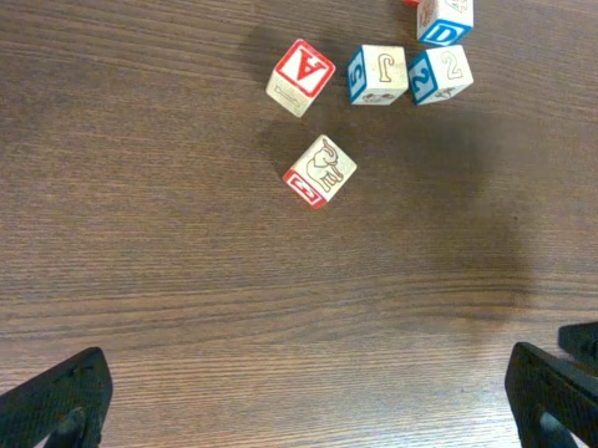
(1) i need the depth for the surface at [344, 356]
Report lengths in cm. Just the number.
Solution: 26.2
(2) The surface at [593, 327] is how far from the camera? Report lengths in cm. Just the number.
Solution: 25.1
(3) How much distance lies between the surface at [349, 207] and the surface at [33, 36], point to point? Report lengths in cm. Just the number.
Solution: 22.1
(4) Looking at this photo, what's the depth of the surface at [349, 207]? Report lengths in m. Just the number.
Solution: 0.279
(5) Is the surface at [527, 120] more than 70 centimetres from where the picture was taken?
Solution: No.
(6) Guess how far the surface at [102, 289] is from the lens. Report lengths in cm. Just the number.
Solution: 23.4
